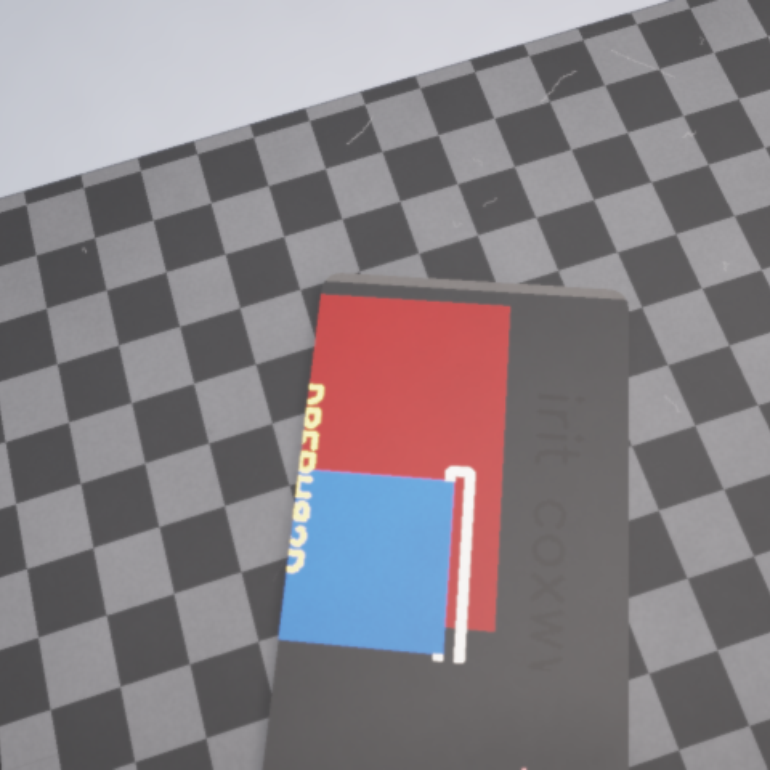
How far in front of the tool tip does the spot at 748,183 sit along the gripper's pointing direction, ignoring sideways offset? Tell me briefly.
Roughly 6.1 cm.

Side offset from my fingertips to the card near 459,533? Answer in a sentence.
I'd say 1.0 cm to the right.

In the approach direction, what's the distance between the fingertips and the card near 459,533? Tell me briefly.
Roughly 3.4 cm ahead of the tips.

